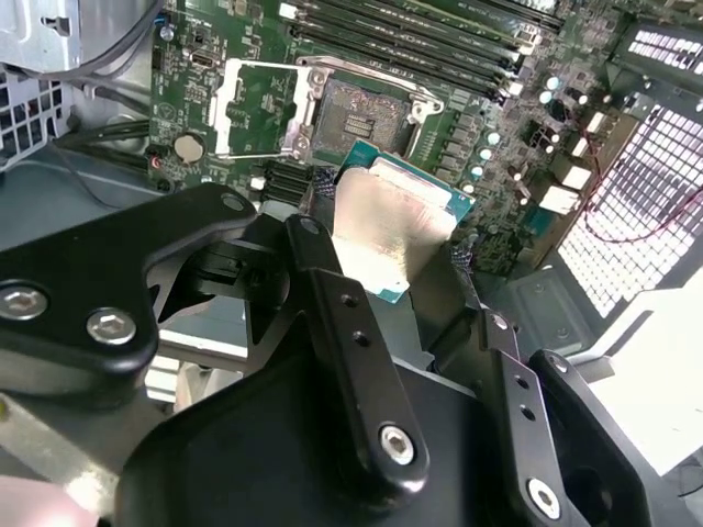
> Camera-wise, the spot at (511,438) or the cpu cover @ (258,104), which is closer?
The spot at (511,438) is closer to the camera.
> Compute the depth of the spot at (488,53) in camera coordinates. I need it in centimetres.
27.4 cm from the camera.
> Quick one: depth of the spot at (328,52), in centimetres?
Looks like 27.8 cm.
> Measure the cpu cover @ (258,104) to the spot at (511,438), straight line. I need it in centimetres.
Estimated: 27.8 cm.
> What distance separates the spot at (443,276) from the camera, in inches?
It's 5.5 in away.
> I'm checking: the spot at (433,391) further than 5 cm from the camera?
Yep
